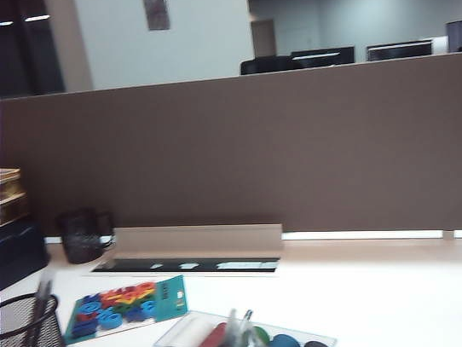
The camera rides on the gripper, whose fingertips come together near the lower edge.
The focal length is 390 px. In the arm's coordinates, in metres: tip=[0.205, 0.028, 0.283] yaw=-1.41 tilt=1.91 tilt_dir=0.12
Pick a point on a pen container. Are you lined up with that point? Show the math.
Pen container: pixel (30, 343)
Spot straight below the gripper: below the picture
Error right in the picture ≈ -0.288 m
Error up in the picture ≈ 0.295 m
Picture right, in the arm's axes = (cos(yaw), sin(yaw)) = (cos(-1.41), sin(-1.41)) = (0.160, -0.987)
Picture up, in the arm's axes = (-sin(yaw), cos(yaw)) = (0.987, 0.160)
Move = error right · picture right + error up · picture up = -0.288 · (0.160, -0.987) + 0.295 · (0.987, 0.160) = (0.245, 0.331) m
Goal = tip + move = (0.205, 0.028) + (0.245, 0.331) = (0.450, 0.359) m
Length of the move = √(0.245² + 0.331²) = 0.412 m
Lined up (within 0.02 m)? 0.412 ≥ 0.02, so no
